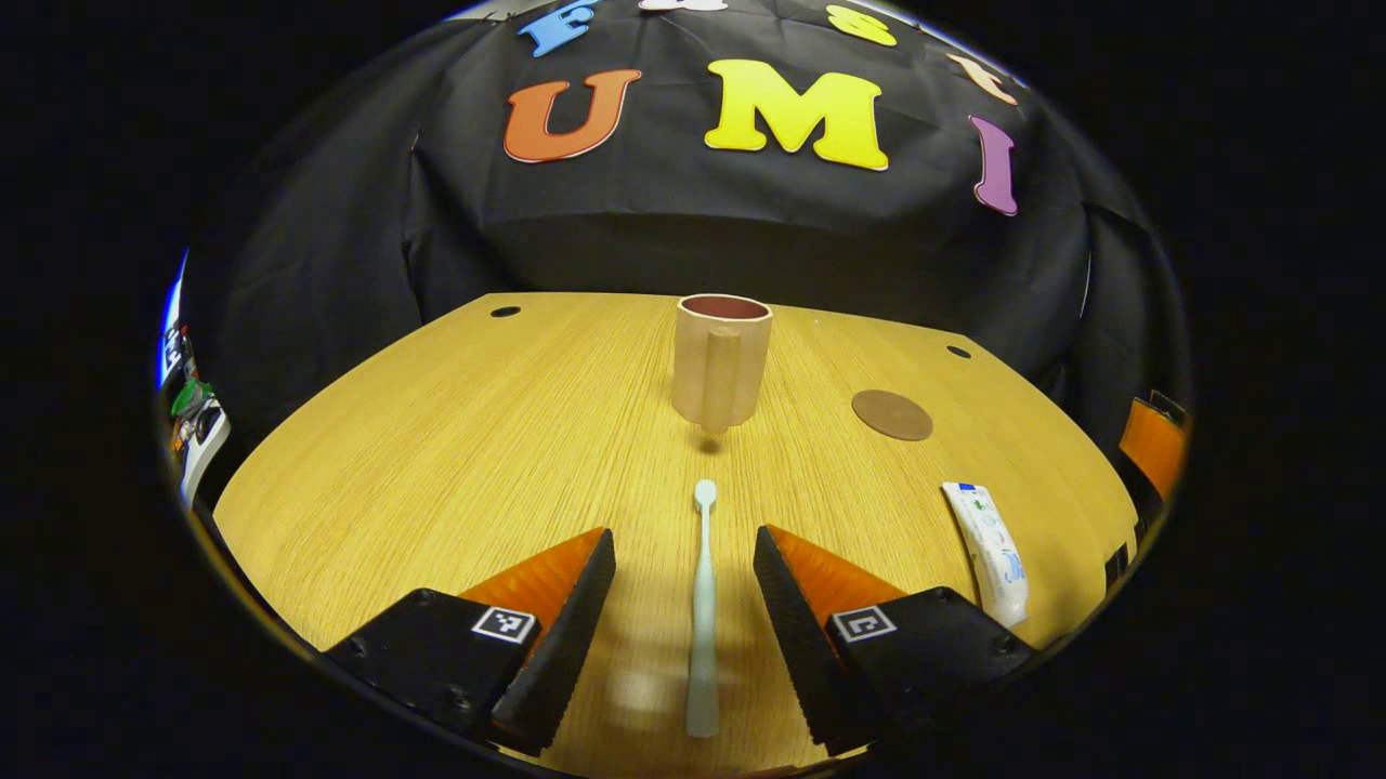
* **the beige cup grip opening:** 67 millimeters
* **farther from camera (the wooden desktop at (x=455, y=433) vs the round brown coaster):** the round brown coaster
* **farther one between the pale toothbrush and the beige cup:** the beige cup
